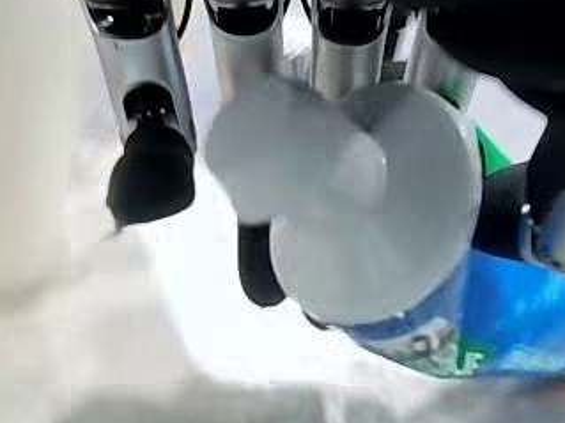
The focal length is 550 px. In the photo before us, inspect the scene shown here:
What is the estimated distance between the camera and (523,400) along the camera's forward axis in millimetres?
200

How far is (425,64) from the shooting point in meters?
0.13

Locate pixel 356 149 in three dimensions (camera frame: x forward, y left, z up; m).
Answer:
(0.097, -0.013, 0.011)

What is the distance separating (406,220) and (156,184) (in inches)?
2.07

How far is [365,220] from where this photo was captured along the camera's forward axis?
110 millimetres

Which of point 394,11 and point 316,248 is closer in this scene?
point 316,248

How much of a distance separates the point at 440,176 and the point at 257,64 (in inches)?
2.13

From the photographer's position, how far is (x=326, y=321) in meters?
0.12

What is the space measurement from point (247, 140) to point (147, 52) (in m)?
0.04

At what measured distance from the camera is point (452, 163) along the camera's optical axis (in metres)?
0.10

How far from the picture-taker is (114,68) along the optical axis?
12.8cm

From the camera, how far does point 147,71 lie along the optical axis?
0.426 ft

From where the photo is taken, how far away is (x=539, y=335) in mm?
161

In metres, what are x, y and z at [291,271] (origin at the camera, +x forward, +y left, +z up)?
(0.118, -0.002, -0.013)

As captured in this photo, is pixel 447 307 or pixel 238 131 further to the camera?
pixel 447 307

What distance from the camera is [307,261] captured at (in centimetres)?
11.4

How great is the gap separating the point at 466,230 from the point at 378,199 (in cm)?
2.1

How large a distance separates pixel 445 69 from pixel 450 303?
0.06 metres

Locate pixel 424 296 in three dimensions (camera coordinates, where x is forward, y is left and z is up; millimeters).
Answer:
(115, -30, -18)

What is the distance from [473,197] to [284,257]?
41mm

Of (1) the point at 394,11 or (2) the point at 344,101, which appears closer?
(2) the point at 344,101
